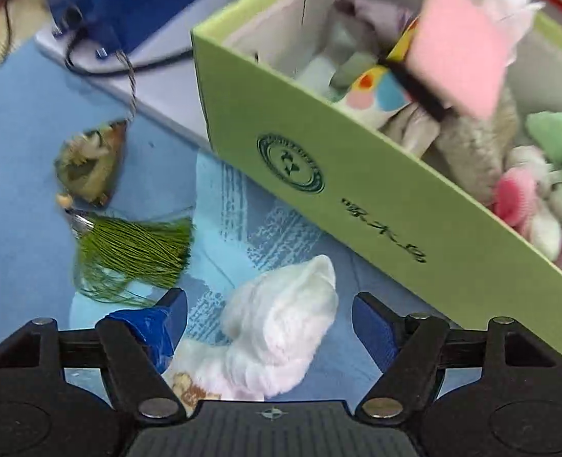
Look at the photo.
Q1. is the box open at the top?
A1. Yes, it's open.

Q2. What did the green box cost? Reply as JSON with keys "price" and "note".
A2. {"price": null, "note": "can't tell the price from the photo"}

Q3. Identify whichever of the white cloth toy near (286, 319) and the green tassel near (138, 247) lies farther from the camera. Reply in plain English.
A3. Comparing the white cloth toy near (286, 319) with the green tassel near (138, 247), the object at greater depth is the green tassel.

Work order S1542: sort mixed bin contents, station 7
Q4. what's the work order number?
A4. S1542

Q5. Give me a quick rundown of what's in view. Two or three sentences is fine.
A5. A green box full of mixed soft-looking items sits on a blue surface at the upper right. A crumpled white item lies in front of it, with a green tassel and a small greenish-brown item off to the left. Black gripper fingers show at the bottom corners.

